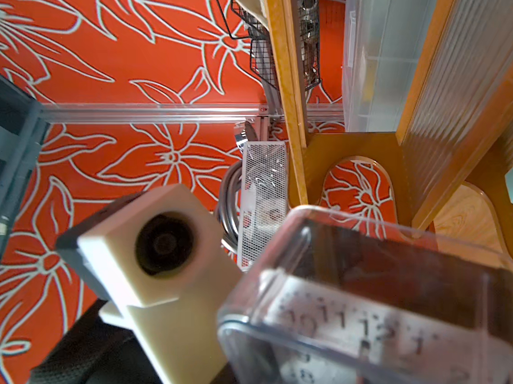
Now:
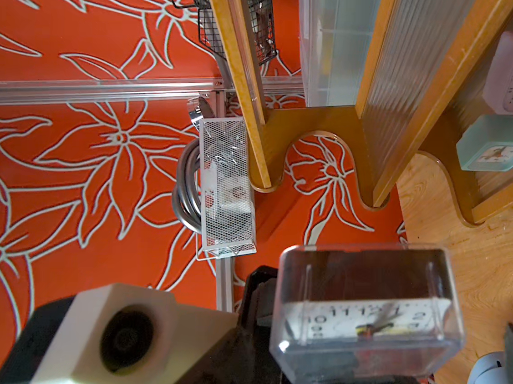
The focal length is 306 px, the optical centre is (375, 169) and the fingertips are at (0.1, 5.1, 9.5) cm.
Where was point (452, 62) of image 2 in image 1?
out of view
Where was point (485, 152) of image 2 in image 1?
out of view
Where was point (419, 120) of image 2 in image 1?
[471, 146]
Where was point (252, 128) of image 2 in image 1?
[296, 149]
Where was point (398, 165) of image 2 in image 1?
[443, 192]
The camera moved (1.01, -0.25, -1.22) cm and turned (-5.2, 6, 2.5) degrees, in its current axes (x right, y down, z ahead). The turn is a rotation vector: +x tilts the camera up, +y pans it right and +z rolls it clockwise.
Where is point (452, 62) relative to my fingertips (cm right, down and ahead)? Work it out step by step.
Match in image 1: out of view, so can't triangulate
Depth ~ 18.9 cm
Right of the camera ~ 4.8 cm
Down from the camera ~ -6.2 cm
Offset = (right, down, depth) - fingertips = (4.8, -6.2, 18.9) - (0.1, 5.1, 9.5) = (4.7, -11.3, 9.4) cm
Would closing now pinch that exact spot? no
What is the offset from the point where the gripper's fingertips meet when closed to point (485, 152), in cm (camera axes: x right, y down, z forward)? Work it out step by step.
Match in image 1: out of view, so can't triangulate
Depth ~ 30.5 cm
Right of the camera = (x - centre x) * depth / focal length = (485 - 375) * 30.5 / 306 = 11.0 cm
Down from the camera = (y - centre y) * depth / focal length = (152 - 169) * 30.5 / 306 = -1.7 cm
Offset = (right, down, depth) - fingertips = (11.0, -1.7, 30.5) - (0.1, 5.1, 9.5) = (10.9, -6.8, 21.0) cm
Would closing now pinch that exact spot? no
